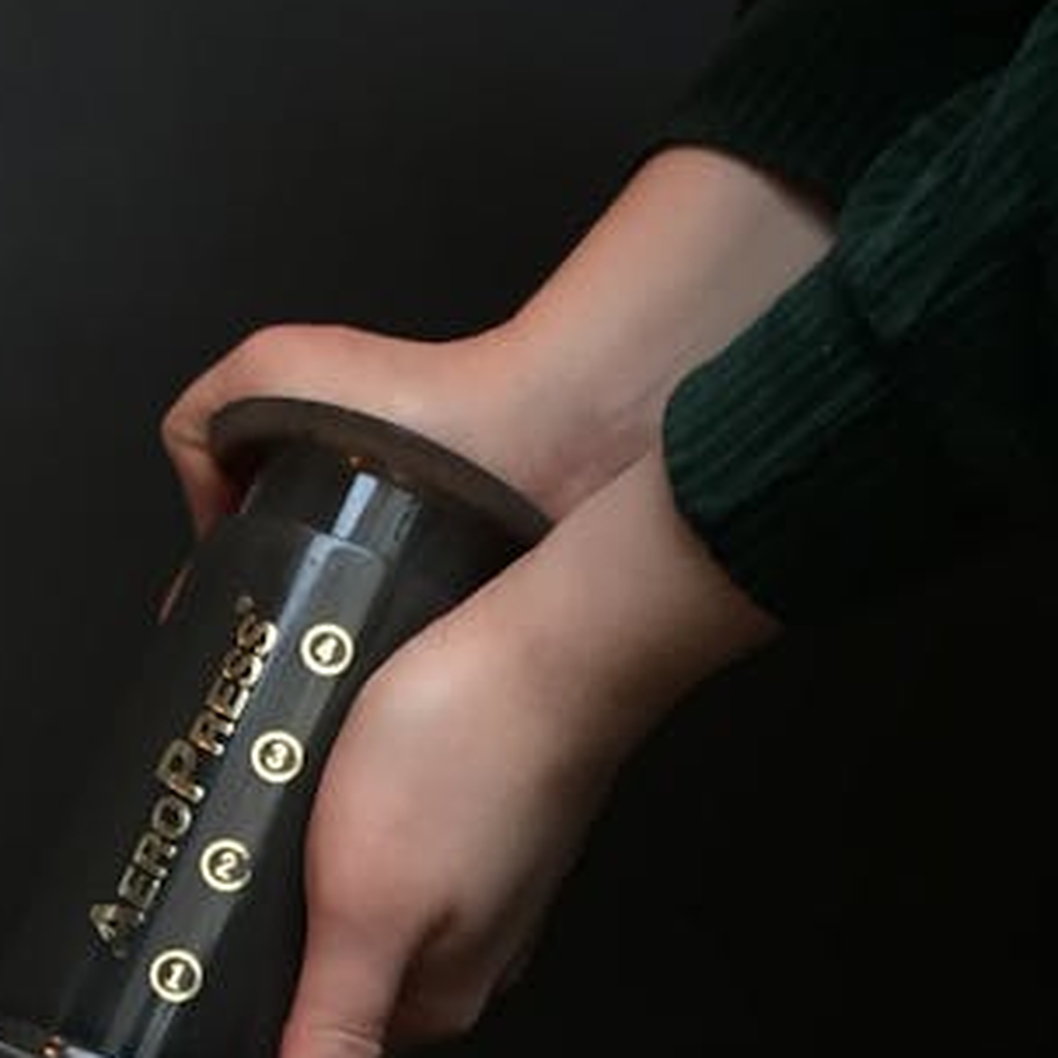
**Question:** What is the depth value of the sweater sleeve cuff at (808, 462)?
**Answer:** Somewhere near 80.7 centimetres.

